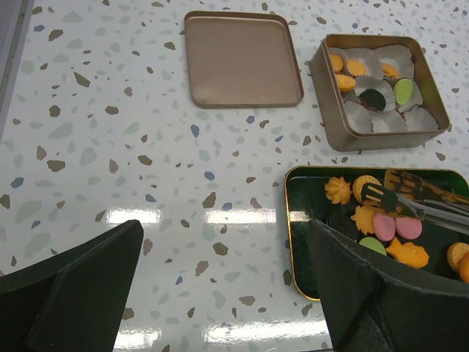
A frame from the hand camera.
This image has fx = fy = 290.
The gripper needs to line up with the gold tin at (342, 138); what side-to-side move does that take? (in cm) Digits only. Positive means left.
-16.6

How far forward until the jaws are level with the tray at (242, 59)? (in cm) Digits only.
39.0

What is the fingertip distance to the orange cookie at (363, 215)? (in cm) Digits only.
32.1

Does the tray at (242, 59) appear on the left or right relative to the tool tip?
right

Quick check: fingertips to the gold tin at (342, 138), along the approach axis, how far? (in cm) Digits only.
24.9

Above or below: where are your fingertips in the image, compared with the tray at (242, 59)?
below

